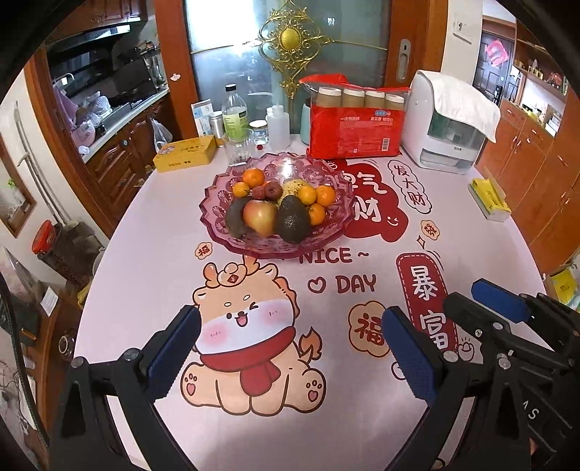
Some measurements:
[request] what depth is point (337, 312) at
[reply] 32.3 cm
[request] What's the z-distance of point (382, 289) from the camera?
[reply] 34.3 cm
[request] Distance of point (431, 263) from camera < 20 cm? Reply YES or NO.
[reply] NO
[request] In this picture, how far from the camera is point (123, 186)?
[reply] 118.5 cm
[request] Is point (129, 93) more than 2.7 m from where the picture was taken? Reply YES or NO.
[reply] NO
